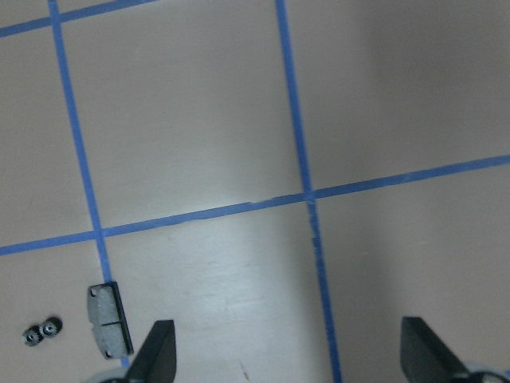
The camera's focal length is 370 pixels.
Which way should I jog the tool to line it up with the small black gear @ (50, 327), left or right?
left
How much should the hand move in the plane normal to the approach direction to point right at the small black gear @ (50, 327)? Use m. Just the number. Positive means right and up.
-0.254, -0.128
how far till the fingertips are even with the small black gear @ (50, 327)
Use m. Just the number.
0.253
